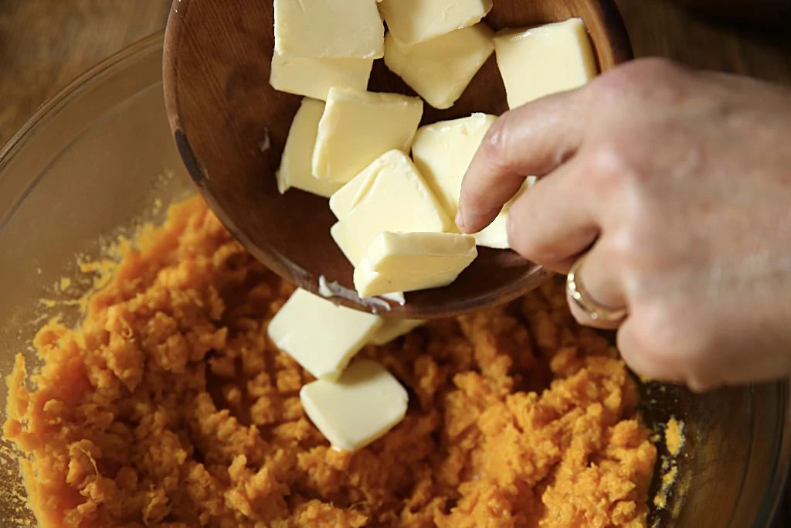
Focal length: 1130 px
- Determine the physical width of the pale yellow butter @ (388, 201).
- Approximately 1.6 inches
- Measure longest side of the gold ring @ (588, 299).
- Approximately 0.7 inches
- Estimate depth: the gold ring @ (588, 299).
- Approximately 12.4 inches
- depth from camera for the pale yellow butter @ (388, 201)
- Approximately 16.7 inches
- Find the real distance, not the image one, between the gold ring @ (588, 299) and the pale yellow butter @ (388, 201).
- Approximately 5.0 inches
